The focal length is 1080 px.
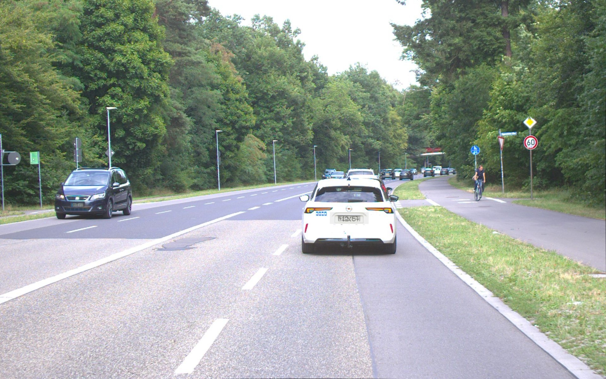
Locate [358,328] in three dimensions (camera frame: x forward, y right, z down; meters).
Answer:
(10.61, 0.56, 1.39)

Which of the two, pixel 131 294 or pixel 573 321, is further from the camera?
pixel 131 294

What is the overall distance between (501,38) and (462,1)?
4.19m

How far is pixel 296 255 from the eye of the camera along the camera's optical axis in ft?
66.0

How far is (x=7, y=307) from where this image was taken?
1220 centimetres

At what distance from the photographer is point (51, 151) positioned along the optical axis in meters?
57.9

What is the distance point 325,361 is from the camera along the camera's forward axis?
8761 millimetres

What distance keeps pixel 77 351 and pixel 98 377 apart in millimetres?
1231

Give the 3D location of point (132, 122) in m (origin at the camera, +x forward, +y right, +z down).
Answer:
(69.97, -10.91, -4.07)

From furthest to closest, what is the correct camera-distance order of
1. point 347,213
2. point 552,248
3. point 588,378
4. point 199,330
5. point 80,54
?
point 80,54 → point 552,248 → point 347,213 → point 199,330 → point 588,378

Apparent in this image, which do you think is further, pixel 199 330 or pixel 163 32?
pixel 163 32

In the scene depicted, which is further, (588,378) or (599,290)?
(599,290)

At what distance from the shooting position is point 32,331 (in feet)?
34.1

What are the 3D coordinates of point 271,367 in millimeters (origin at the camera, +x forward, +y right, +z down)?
(8458, -232, 1411)

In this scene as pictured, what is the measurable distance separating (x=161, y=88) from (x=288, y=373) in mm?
61965

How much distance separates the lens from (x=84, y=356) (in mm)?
8915

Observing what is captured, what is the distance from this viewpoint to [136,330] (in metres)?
10.5

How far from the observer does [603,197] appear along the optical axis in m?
40.4

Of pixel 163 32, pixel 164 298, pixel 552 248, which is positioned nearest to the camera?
pixel 164 298

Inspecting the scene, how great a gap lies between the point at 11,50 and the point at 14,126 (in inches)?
361

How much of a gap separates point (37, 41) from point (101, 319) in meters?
45.2

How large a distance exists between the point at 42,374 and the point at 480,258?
471 inches

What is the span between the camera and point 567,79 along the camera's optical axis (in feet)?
137
